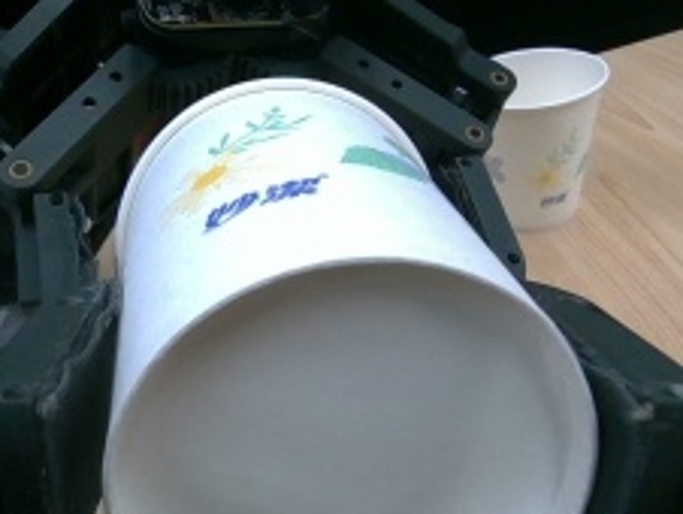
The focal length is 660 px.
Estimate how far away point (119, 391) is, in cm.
7.0
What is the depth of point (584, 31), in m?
0.997
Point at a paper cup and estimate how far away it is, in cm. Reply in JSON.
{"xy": [542, 131], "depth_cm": 32.2}
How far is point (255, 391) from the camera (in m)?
0.068
